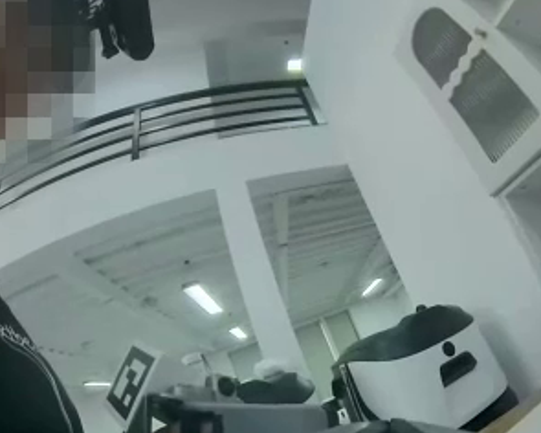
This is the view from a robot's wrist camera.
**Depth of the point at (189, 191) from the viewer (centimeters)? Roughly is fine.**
I'd say 203 cm.

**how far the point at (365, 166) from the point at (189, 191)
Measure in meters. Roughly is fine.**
Roughly 1.19 m.

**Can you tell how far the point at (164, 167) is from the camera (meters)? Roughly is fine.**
The depth is 2.15 m.

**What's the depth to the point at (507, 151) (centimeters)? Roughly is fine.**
About 50 cm.

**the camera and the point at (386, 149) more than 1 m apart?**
yes

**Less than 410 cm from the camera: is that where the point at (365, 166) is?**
yes

